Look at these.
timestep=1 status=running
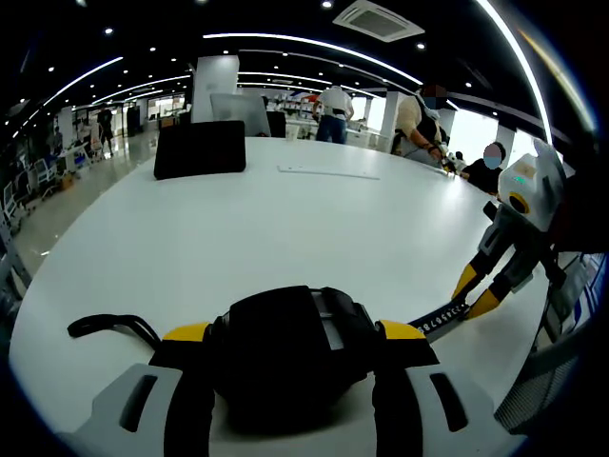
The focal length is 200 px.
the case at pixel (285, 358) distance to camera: 2.4 in
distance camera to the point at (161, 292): 6.3 in
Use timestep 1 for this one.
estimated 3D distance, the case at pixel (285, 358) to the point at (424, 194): 25.6 in
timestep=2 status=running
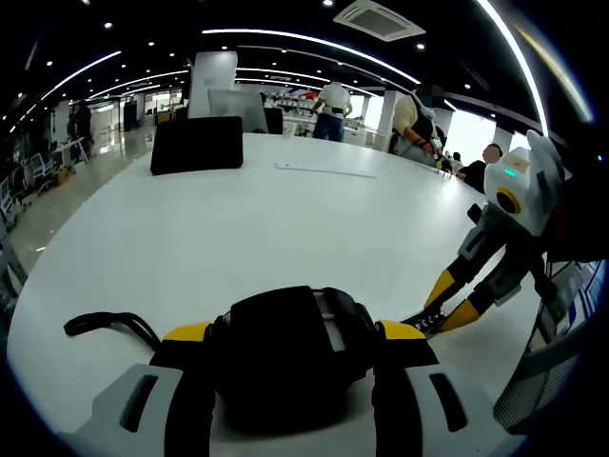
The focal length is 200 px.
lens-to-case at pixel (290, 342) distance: 2.7 in
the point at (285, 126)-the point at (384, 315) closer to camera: the point at (384, 315)
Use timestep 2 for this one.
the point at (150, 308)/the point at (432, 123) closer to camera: the point at (150, 308)
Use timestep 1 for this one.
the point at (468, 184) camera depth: 44.5 in
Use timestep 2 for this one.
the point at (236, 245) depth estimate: 9.2 in
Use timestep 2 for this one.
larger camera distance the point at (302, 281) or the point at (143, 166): the point at (143, 166)
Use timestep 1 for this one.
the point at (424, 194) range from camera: 21.5 in
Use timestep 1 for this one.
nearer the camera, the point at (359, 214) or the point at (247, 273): the point at (247, 273)
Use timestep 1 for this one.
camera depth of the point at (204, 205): 12.2 in
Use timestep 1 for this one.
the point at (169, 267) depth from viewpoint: 7.4 in
